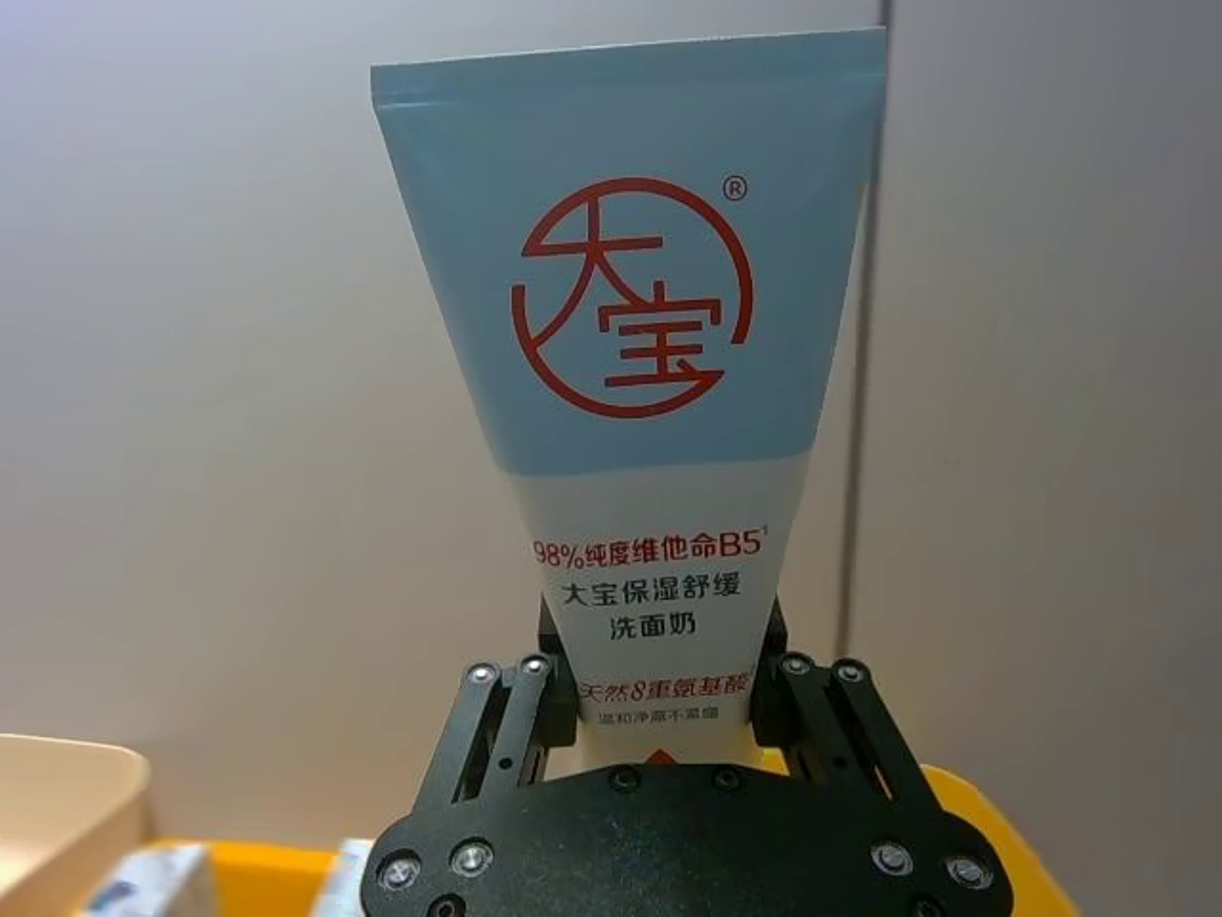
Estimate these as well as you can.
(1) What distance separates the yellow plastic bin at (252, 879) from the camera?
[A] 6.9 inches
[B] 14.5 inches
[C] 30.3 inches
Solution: B
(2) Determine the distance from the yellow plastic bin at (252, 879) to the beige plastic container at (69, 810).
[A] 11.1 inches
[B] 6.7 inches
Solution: B
